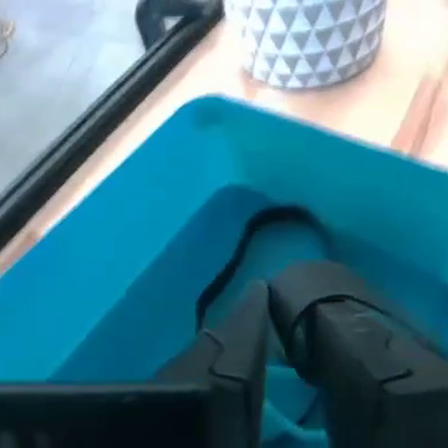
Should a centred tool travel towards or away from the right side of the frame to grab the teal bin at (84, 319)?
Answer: Away from
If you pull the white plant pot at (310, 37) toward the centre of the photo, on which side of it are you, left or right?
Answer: Left
